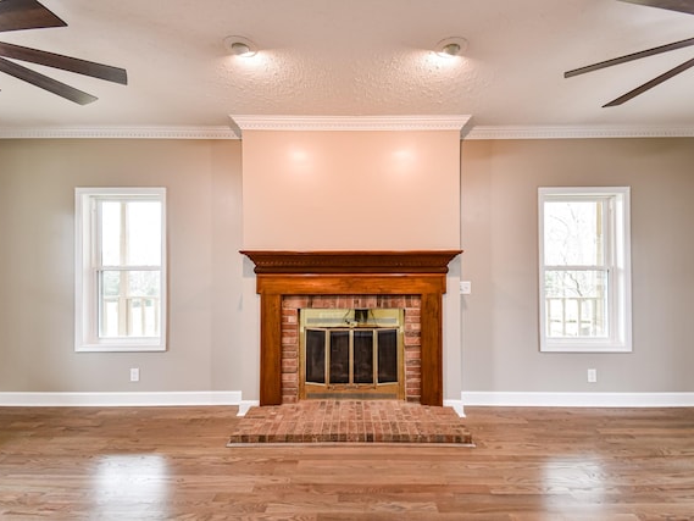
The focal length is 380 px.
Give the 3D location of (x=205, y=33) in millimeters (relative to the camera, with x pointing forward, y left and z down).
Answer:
(2172, 797, -1280)

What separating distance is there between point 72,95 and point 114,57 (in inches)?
16.1

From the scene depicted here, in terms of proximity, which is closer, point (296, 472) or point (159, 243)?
point (296, 472)

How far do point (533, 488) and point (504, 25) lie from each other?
2693mm

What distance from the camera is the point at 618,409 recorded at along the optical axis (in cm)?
352

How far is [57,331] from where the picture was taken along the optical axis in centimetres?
371

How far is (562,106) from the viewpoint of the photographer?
313 cm

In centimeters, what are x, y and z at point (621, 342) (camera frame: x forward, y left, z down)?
(362, -262, 78)

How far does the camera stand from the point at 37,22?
162 cm

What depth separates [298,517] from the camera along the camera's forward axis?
6.81 feet

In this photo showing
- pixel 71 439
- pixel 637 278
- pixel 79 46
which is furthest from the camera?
pixel 637 278

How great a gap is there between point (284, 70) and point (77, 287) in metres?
2.87

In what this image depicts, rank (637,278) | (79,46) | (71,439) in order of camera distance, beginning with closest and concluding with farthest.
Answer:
(79,46)
(71,439)
(637,278)

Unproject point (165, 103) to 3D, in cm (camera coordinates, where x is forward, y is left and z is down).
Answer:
(311, 147, -127)

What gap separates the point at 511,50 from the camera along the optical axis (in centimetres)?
233

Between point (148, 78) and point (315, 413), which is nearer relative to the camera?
point (148, 78)

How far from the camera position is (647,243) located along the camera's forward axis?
3593 millimetres

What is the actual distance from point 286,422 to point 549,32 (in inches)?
125

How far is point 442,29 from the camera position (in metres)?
2.12

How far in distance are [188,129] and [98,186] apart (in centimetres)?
103

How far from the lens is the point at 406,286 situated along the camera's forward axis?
3414mm

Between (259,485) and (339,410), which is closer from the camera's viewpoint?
(259,485)

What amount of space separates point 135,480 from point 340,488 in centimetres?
130
